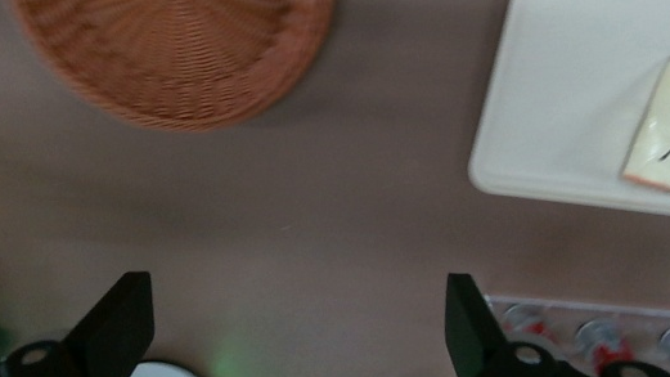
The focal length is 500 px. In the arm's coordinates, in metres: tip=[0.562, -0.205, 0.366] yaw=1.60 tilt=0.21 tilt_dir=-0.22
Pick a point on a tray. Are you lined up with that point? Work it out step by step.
Tray: pixel (598, 17)
Spot straight below the gripper: (343, 41)
Error right in the picture ≈ 0.248 m
Error up in the picture ≈ 0.025 m
Picture right, in the arm's axes = (cos(yaw), sin(yaw)) = (cos(1.60), sin(1.60)) = (-0.029, 1.000)
Picture up, in the arm's axes = (-sin(yaw), cos(yaw)) = (-1.000, -0.029)
Move = error right × picture right + error up × picture up = 0.248 × (-0.029, 1.000) + 0.025 × (-1.000, -0.029) = (-0.032, 0.247) m
Goal = tip + move = (0.562, -0.205) + (-0.032, 0.247) = (0.530, 0.042) m
Distance to move = √((-0.032)² + 0.247²) = 0.249 m
Lined up (within 0.02 m)? 0.249 ≥ 0.02, so no
